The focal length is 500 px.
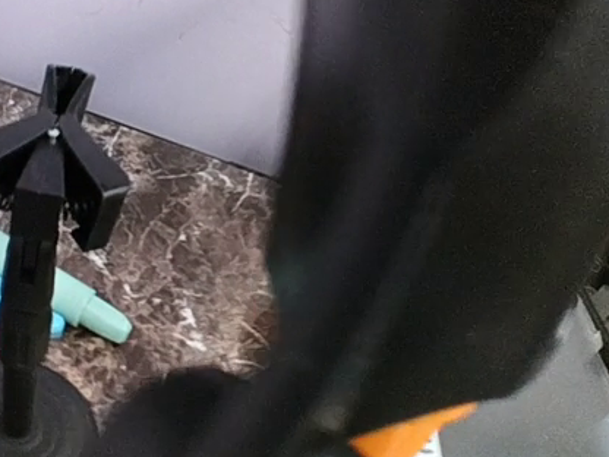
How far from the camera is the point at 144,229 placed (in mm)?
452

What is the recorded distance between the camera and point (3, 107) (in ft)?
1.582

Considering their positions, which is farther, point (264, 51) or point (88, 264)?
point (264, 51)

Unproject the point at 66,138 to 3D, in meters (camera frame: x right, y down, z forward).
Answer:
(-0.072, -0.027, 0.138)

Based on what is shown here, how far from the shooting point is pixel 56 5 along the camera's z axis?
1.756 feet

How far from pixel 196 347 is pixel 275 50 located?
15.26 inches

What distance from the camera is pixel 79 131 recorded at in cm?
14.3

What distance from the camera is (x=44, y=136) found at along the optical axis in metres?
0.136

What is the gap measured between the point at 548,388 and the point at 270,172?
0.474 meters

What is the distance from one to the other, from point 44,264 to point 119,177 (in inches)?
1.85

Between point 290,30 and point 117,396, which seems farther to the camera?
point 290,30

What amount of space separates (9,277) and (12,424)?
0.428ft

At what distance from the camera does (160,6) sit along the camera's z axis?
1.813 feet

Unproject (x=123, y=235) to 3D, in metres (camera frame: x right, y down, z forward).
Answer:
(-0.163, 0.007, 0.435)

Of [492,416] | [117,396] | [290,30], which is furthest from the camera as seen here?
[290,30]

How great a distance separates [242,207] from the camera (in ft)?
1.810

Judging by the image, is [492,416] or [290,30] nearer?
[492,416]

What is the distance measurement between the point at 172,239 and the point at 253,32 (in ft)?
0.945

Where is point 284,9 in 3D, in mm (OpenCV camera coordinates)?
(-19, -264, 569)

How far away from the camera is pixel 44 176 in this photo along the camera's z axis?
125 millimetres

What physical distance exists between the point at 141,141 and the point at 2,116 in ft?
0.546

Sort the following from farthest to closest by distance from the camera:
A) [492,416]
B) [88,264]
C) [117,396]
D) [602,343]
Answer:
[602,343]
[492,416]
[88,264]
[117,396]

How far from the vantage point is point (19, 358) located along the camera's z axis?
0.182 meters
